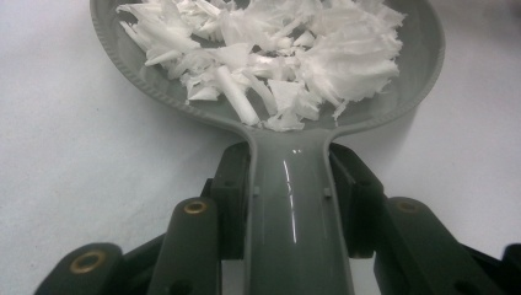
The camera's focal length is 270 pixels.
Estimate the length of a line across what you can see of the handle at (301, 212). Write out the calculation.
Actual size: about 2.5 cm
Opposite edges: (249, 215), (338, 211)
Size in pixels = sqrt((338 - 249)^2 + (215 - 211)^2) = 89 px
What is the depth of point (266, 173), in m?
0.082
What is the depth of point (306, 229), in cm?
7.1
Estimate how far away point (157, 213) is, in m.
0.110
